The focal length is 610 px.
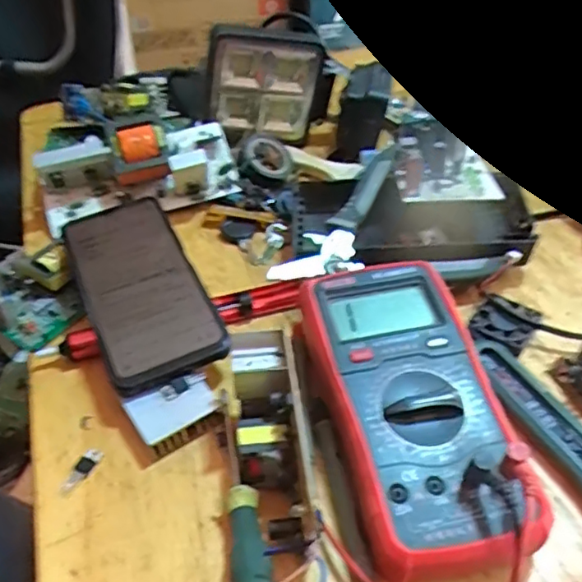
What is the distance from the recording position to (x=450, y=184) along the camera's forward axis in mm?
462

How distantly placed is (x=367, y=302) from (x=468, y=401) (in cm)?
8.9

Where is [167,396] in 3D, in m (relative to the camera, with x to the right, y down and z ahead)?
(-0.075, 0.064, 0.368)

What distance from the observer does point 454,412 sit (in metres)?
0.324

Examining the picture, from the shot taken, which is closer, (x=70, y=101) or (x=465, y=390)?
(x=465, y=390)

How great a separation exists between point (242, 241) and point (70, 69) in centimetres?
51.7

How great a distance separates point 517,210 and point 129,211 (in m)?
0.306

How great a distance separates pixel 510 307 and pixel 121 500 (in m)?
0.281

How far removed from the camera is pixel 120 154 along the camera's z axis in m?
0.503

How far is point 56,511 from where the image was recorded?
13.09 inches

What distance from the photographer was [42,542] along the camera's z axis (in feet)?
1.049

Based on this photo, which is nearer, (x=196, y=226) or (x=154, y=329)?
(x=154, y=329)

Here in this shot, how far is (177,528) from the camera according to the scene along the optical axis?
324 mm

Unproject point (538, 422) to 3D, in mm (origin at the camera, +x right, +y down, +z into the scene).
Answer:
(145, 77, 356)

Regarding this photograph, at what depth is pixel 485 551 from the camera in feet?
0.903

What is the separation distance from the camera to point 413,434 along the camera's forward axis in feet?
1.034

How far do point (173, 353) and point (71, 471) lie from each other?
0.089 metres

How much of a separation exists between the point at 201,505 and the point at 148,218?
0.212 m

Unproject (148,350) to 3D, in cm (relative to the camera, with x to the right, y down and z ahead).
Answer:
(-9.0, 3.8, 38.3)

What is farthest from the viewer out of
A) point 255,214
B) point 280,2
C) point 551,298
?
point 280,2

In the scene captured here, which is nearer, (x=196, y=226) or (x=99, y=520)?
(x=99, y=520)

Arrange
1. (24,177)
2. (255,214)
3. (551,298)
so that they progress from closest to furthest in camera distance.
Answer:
(551,298), (255,214), (24,177)

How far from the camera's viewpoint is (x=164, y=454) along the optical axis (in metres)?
0.356
